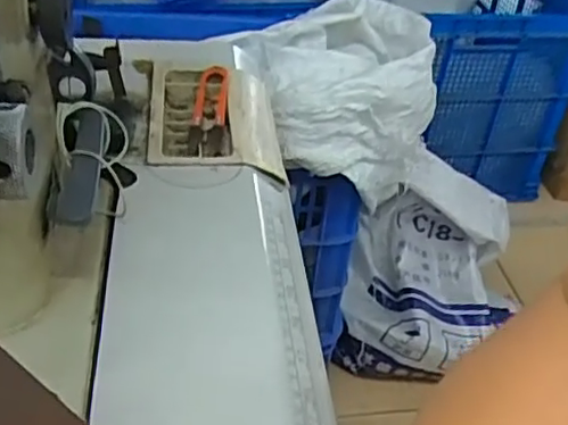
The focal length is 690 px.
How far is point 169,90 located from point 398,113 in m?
0.28

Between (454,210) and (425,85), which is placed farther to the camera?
(454,210)

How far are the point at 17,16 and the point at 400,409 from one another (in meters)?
0.99

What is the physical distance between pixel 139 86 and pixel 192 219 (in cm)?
17.1

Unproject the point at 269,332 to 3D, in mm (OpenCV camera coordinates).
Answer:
(-8, 67, 386)

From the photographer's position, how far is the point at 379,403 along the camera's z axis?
3.869ft

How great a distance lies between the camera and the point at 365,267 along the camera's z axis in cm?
122.8

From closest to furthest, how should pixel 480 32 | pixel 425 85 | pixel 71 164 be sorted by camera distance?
pixel 71 164 < pixel 425 85 < pixel 480 32

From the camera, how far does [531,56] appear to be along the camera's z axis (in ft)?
4.66

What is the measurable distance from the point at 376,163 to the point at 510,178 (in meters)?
0.94

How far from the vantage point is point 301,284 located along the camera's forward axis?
43.0 cm

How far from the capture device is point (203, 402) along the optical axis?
34.2 centimetres

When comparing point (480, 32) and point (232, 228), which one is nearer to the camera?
point (232, 228)

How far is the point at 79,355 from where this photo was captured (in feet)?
1.17

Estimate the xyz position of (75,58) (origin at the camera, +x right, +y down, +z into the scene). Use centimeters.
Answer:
(-13.5, -10.0, 44.8)

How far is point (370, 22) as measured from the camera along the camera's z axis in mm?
913

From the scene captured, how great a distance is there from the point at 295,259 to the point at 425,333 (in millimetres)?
748

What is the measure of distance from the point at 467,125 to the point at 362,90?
834mm

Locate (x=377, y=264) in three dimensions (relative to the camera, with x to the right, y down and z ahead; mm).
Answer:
(168, 93, 1247)

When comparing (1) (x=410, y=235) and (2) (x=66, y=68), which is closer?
(2) (x=66, y=68)

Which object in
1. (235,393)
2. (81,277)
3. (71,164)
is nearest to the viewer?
(235,393)

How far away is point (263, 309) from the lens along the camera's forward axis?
398 millimetres

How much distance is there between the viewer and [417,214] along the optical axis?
121.9cm
